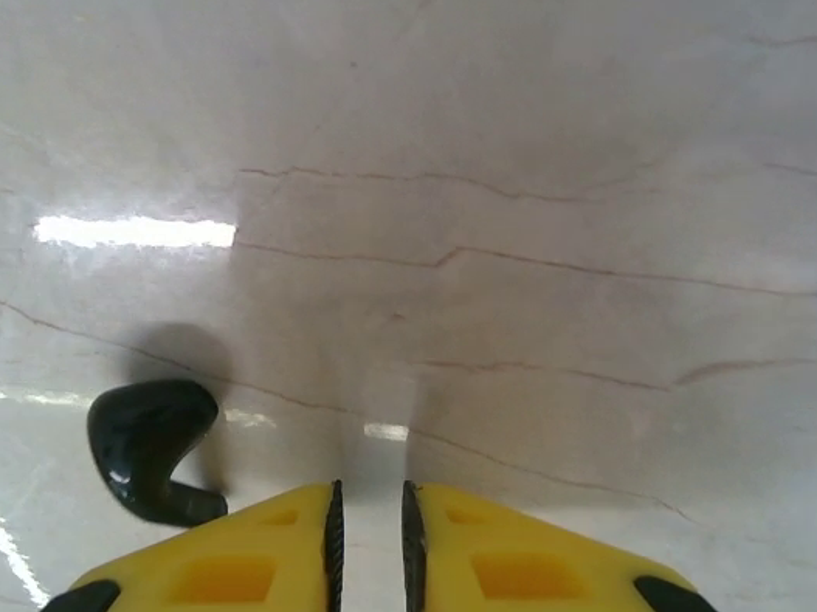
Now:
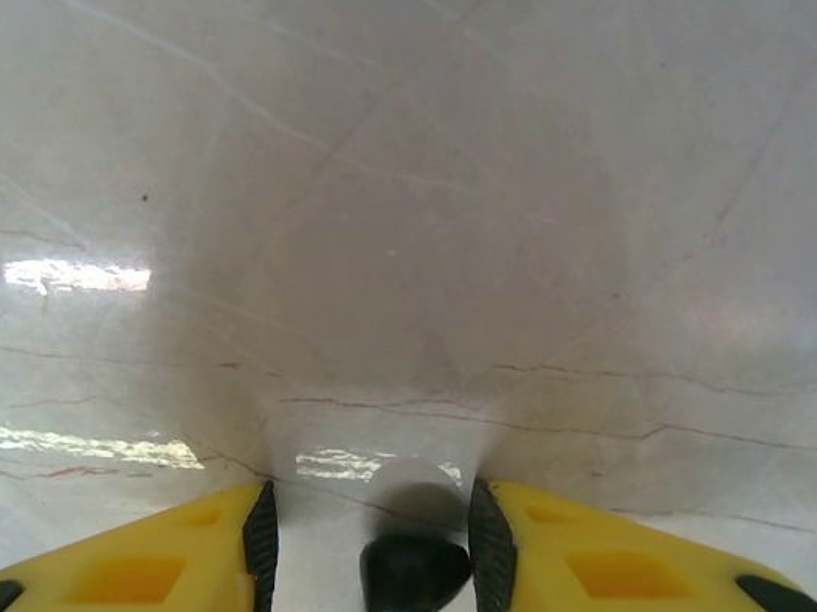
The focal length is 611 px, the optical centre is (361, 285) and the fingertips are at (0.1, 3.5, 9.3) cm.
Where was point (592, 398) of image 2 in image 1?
[365, 212]
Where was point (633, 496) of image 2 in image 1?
[447, 345]
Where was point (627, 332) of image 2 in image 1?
[379, 116]
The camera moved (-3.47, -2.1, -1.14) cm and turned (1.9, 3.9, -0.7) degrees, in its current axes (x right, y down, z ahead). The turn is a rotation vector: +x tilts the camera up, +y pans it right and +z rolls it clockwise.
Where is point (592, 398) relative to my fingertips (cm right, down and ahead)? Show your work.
Same point in image 1: (365, 212)
Lens distortion: small
Corrected for the turn = (365, 212) rotated by (-1.9, -3.9, 0.7) degrees = (324, 232)
Disparity in x = 324 - 592 = -268 px
Pixels from centre = 324 - 361 = -37 px
Depth = (focal length · move right - pixels from centre · move ahead) / disparity = (611 · (-3.47) - (-37) · (-1.14)) / (-268) = (-2120.17 - 42.18) / (-268) = -2162.35 / (-268) = 8.1 cm
Right of the camera = (x - centre x) · depth / focal length = (592 - 361) · 8.1 / 611 = 3.1 cm
Down from the camera = (y - centre y) · depth / focal length = (398 - 285) · 8.1 / 611 = 1.5 cm
Offset = (right, down, depth) - fingertips = (3.1, 1.5, 8.1) - (0.1, 3.5, 9.3) = (3.0, -2.0, -1.2) cm
Between the fingers? no
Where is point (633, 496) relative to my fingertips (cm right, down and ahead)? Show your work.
Same point in image 1: (447, 345)
Lens distortion: small
Corrected for the turn = (447, 345) rotated by (-1.9, -3.9, 0.7) degrees = (404, 366)
Disparity in x = 404 - 633 = -229 px
Pixels from centre = 404 - 361 = 43 px
Depth = (focal length · move right - pixels from centre · move ahead) / disparity = (611 · (-3.47) - 43 · (-1.14)) / (-229) = (-2120.17 - (-49.02)) / (-229) = -2071.15 / (-229) = 9.0 cm
Right of the camera = (x - centre x) · depth / focal length = (633 - 361) · 9.0 / 611 = 4.0 cm
Down from the camera = (y - centre y) · depth / focal length = (496 - 285) · 9.0 / 611 = 3.1 cm
Offset = (right, down, depth) - fingertips = (4.0, 3.1, 9.0) - (0.1, 3.5, 9.3) = (3.9, -0.4, -0.3) cm
Between the fingers? maybe
